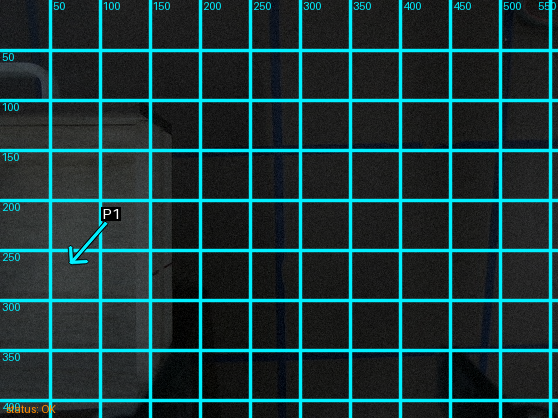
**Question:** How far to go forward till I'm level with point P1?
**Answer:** Approximately 0.167 m.

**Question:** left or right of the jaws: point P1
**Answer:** Left.

